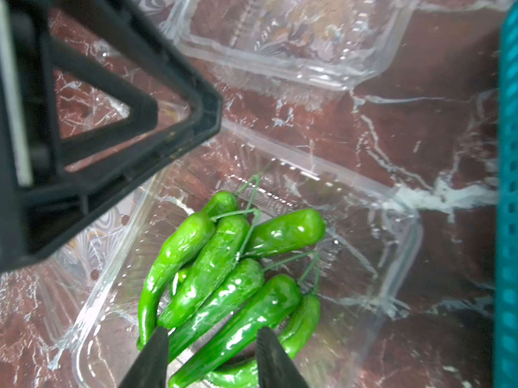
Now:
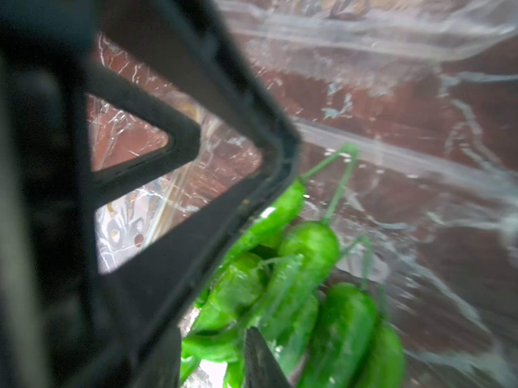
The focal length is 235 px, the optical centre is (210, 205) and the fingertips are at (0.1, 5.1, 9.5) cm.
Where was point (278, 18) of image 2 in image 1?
[234, 52]
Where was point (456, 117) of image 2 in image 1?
[363, 127]
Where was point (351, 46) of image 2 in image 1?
[284, 76]
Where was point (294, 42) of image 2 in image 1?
[248, 70]
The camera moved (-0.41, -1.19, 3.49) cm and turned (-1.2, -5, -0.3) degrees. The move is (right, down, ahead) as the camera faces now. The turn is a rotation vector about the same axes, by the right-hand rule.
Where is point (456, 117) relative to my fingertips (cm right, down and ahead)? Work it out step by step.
In image 1: (363, 127)
Lens distortion: small
Without the rotation = (363, 127) rotated by (1.2, 5, 0.3) degrees = (396, 117)
Shift in x = 396 - 456 = -60 px
Pixels from centre = 396 - 210 = 186 px
Depth = (focal length × move right - pixels from centre × move ahead) / shift = (235 × (-0.41) - 186 × 3.49) / (-60) = (-96.35 - 649.14) / (-60) = -745.49 / (-60) = 12.4 cm
Right of the camera ≈ 13.1 cm
Down from the camera ≈ -4.4 cm
Offset = (right, down, depth) - fingertips = (13.1, -4.4, 12.4) - (0.1, 5.1, 9.5) = (13.0, -9.5, 2.9) cm
Between the fingers? no
